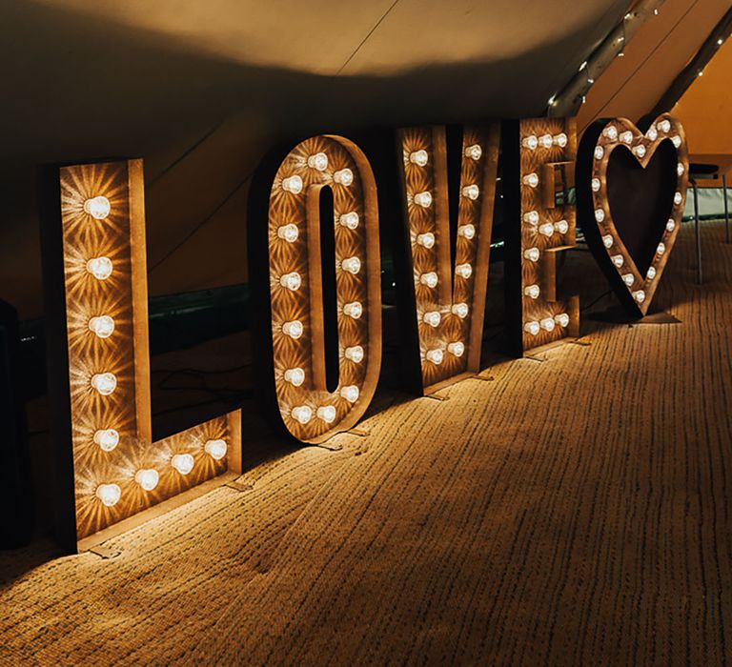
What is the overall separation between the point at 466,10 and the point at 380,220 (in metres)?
1.03

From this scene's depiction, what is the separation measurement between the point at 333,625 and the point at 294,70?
1.17 meters

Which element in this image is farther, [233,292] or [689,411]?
[233,292]

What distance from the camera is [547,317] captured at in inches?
114

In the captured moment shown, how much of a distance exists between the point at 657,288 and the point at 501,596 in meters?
2.38

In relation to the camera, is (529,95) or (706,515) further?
(529,95)

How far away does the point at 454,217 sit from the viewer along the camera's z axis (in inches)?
98.7

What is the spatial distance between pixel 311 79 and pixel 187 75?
0.41 meters

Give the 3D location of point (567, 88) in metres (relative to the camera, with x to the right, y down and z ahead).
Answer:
(0.75, -0.92, 3.52)

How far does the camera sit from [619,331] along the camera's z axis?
3047mm

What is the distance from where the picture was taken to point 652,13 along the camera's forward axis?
336cm

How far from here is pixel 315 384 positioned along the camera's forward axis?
7.00ft

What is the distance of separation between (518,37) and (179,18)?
1.38 m

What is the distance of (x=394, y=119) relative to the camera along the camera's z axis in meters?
2.65

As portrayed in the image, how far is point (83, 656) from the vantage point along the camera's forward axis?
1320 millimetres

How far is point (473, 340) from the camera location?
2580 millimetres

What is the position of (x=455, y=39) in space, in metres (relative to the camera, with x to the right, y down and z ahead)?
(0.23, -0.75, 2.41)

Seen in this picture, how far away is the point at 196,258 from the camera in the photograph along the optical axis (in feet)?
8.43

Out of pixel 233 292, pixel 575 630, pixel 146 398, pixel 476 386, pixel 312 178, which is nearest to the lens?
pixel 575 630

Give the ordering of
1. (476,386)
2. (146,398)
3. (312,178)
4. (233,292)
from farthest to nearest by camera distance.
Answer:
(233,292) → (476,386) → (312,178) → (146,398)

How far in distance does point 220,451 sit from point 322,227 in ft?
1.88

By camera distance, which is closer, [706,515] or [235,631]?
[235,631]

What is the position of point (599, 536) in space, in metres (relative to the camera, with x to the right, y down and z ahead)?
(0.41, 0.36, 1.65)
